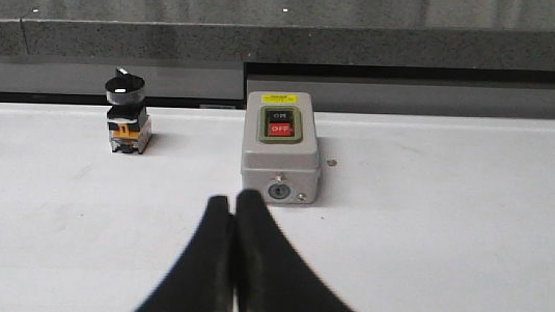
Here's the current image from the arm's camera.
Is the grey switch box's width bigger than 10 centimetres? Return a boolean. False
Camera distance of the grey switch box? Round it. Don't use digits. Thirty-eight centimetres.
